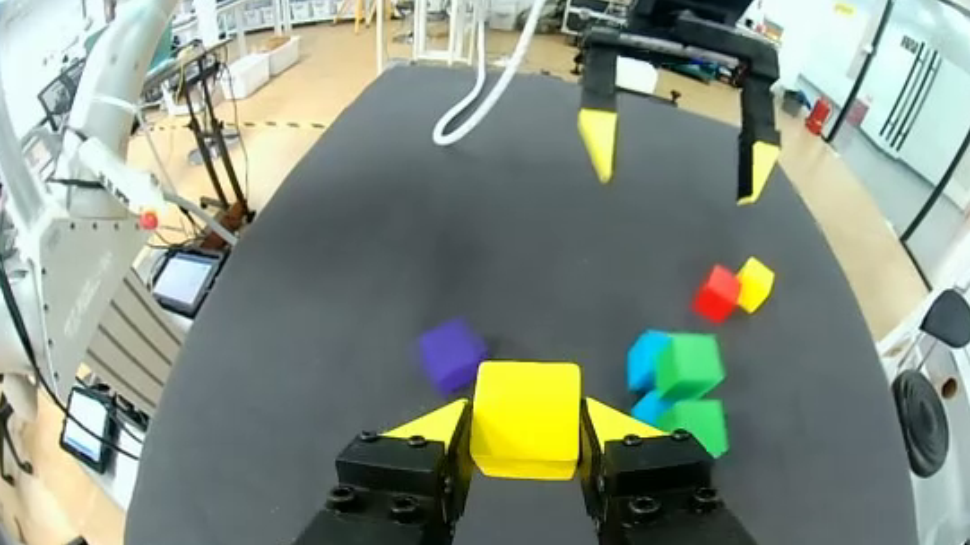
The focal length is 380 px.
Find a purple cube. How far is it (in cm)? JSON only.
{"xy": [452, 352], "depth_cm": 20.9}
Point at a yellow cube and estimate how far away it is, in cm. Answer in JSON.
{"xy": [755, 278], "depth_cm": 29.5}
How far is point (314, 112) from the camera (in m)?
1.829
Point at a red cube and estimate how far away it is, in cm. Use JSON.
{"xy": [716, 298], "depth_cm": 28.4}
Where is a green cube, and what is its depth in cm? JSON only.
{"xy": [696, 415], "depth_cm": 17.3}
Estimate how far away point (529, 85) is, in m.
0.539
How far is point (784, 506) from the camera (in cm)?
18.9
